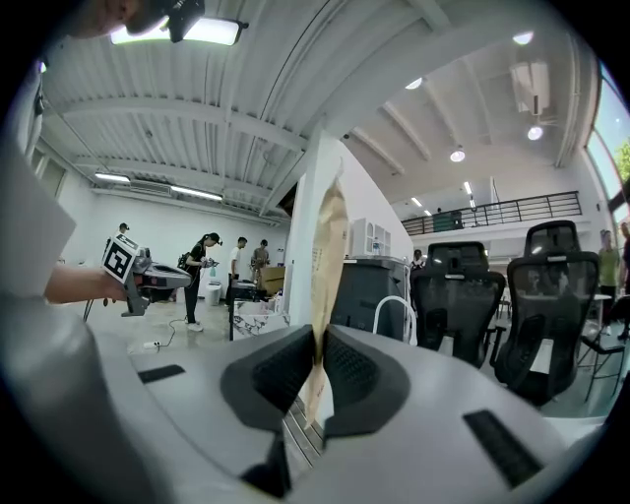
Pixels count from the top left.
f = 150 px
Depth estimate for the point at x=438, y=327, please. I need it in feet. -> 2.3
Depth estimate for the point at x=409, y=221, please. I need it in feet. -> 18.6
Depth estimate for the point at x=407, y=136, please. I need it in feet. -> 13.2
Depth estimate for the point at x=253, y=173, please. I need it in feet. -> 8.7
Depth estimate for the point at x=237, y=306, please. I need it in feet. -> 4.2
